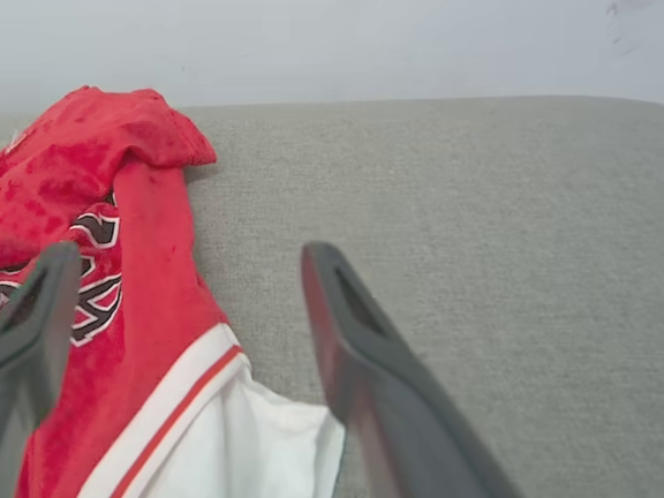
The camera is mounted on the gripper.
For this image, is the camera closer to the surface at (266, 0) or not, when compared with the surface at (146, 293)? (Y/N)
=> N
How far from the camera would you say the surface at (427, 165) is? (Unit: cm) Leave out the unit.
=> 38.7
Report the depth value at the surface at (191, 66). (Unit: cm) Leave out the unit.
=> 58.6
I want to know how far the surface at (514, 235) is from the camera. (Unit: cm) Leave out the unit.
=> 33.7
